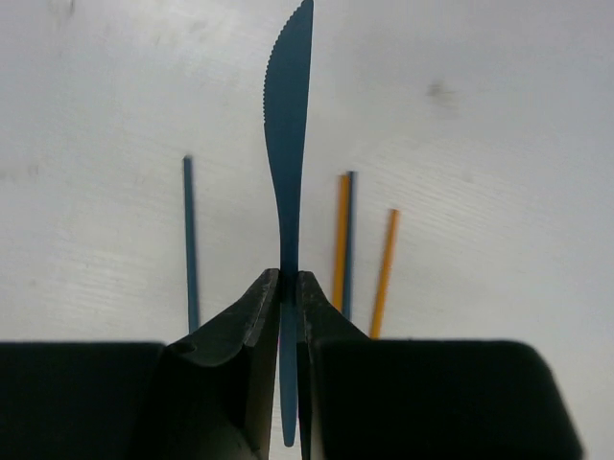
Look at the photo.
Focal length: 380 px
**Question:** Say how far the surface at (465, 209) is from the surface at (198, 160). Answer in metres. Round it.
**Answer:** Estimated: 0.16 metres.

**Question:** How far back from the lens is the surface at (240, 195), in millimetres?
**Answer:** Looks like 204 millimetres.

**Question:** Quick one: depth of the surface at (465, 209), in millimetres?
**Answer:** It's about 221 millimetres away.

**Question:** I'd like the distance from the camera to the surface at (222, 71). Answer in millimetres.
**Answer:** The depth is 186 millimetres.

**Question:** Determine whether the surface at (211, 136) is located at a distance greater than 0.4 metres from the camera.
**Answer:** No

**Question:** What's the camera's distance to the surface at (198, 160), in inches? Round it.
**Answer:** It's 8 inches away.

